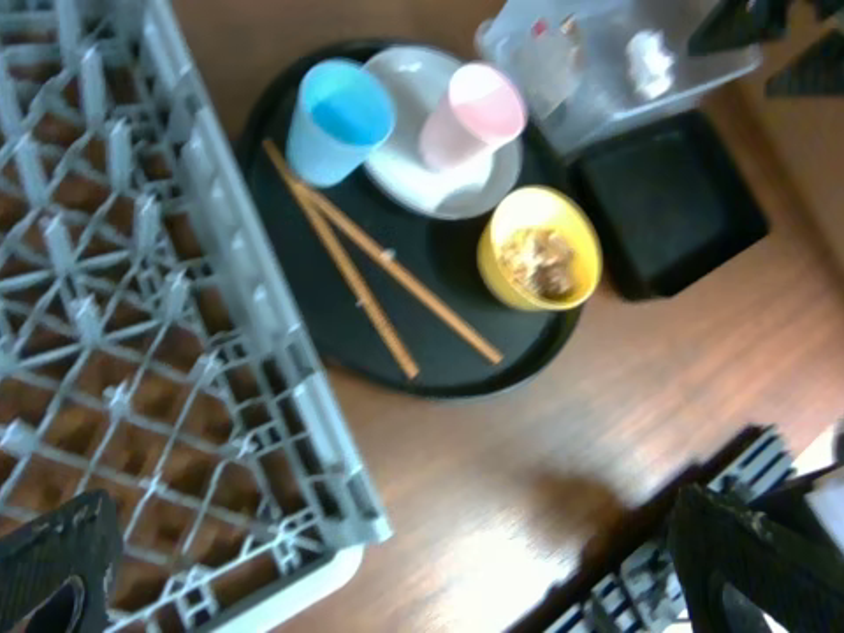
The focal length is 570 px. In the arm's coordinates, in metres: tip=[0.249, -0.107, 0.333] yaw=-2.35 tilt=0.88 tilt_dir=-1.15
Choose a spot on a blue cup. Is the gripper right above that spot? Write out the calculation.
Blue cup: pixel (345, 108)
Spot straight below the gripper: (195, 521)
Offset right in the picture ≈ 0.071 m
Offset up in the picture ≈ 0.314 m
Picture right, in the arm's axes = (cos(yaw), sin(yaw)) = (cos(-2.35), sin(-2.35)) = (-0.703, -0.711)
Picture up, in the arm's axes = (-sin(yaw), cos(yaw)) = (0.711, -0.703)
Move = offset right × picture right + offset up × picture up = 0.071 × (-0.703, -0.711) + 0.314 × (0.711, -0.703) = (0.173, -0.271) m
Target = tip + move = (0.249, -0.107) + (0.173, -0.271) = (0.422, -0.378) m
Length of the move = √(0.173² + (-0.271)²) = 0.322 m
Lined up (within 0.02 m)? 0.322 ≥ 0.02, so no
